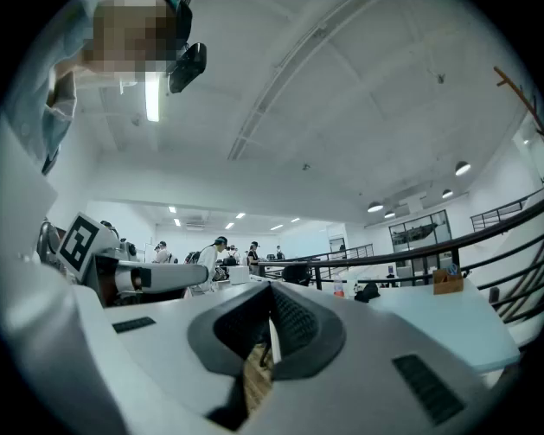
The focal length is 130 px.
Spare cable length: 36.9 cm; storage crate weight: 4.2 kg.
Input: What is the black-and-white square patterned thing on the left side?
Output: A fiducial marker tag
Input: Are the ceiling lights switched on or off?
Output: Switched on
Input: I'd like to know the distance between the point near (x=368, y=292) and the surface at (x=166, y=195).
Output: Somewhere around 3.49 m.
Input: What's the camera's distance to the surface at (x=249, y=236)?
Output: The depth is 7.12 m.
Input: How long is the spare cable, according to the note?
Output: 36.9 cm
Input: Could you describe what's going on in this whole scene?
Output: A wide fisheye view looks out past a gripper with dark jaws into a bright, white-walled indoor space. Several people, some wearing caps, are in the background, and a dark curved railing runs along the right. Part of another person, with a blurred-out face, looms at the top left.
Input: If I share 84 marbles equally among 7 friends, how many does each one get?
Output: Each friend gets 12 marbles.
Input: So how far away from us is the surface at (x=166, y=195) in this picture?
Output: 2.30 m from the camera.
